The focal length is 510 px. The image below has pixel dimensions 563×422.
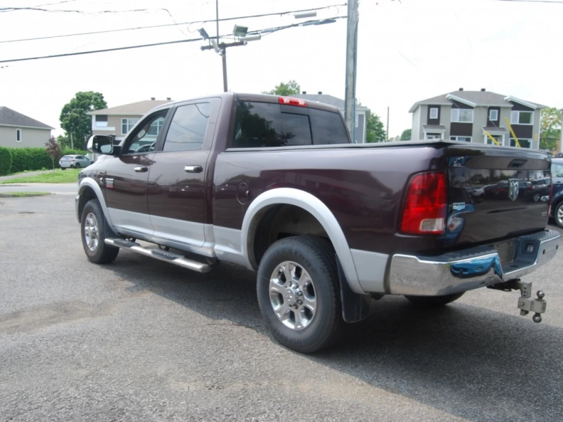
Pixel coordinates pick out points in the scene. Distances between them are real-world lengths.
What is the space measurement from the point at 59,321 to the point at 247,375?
80.6 inches

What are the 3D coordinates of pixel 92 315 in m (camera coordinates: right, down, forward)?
(-1.73, 0.96, 4.71)

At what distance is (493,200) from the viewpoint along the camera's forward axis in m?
3.49

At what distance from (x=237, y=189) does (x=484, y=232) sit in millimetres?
1966

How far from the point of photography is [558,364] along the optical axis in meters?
3.66

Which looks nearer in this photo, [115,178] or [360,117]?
[115,178]

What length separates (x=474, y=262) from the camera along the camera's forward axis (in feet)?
10.3

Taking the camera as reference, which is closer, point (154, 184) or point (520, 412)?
point (520, 412)

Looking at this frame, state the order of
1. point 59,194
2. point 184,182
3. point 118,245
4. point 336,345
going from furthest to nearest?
point 59,194, point 118,245, point 184,182, point 336,345

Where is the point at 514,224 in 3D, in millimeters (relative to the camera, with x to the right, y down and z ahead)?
(1719, 98, 3767)

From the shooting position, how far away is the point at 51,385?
329cm

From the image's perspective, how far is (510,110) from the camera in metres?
49.2

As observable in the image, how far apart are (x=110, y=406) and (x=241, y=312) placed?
1.95m

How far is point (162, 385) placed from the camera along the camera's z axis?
3.30 meters

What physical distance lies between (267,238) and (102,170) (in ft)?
9.80

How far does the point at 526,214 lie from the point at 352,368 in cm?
176

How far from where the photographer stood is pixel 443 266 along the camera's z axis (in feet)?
9.96

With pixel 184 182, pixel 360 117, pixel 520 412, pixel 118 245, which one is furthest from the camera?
pixel 360 117

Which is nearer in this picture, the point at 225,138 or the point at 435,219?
the point at 435,219

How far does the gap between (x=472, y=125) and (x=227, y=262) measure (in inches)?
1912

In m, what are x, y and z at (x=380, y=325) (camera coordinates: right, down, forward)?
(0.88, 1.02, 4.56)

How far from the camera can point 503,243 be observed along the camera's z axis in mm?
3664

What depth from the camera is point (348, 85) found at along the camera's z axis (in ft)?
43.0
